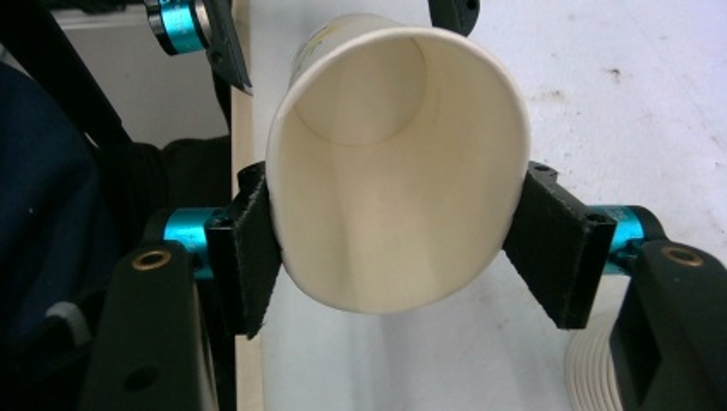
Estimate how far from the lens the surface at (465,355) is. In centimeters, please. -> The depth is 18.2 cm.
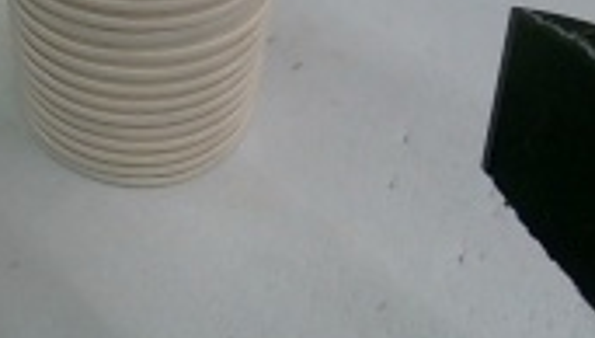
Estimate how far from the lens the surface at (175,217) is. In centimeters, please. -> The depth is 20.6 cm.
